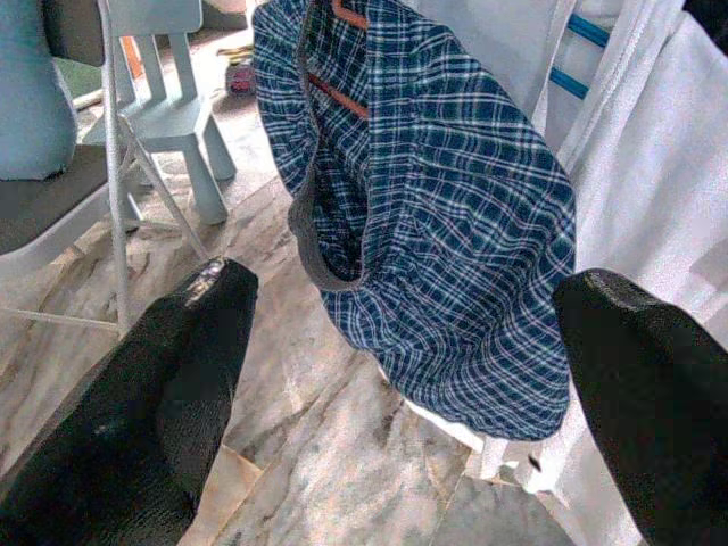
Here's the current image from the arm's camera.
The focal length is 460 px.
What's the difference between how far the surface at (381, 221) is and how far the surface at (663, 445) is from the camera?
Answer: 26.9 centimeters farther.
Measure the straight-line distance from the surface at (316, 105) to the surface at (381, 221).
Answer: About 14.3 centimeters, straight-line.
What's the distance from my viewpoint to the surface at (366, 337)?
Answer: Looks like 43.8 centimeters.
camera to the surface at (316, 105) distance pls
Answer: Its depth is about 41.0 centimeters.
what is distance of the surface at (521, 87) to the camera
Answer: That's 36.8 centimeters.
Need depth of the surface at (289, 77) from the camera.
Answer: It's about 41.5 centimeters away.
What's the as-the-crow-flies distance from the surface at (274, 490) to the surface at (521, 87)?
Answer: Best guess: 74.8 centimeters.
Range to the surface at (274, 490)?
Answer: I'd say 80.7 centimeters.
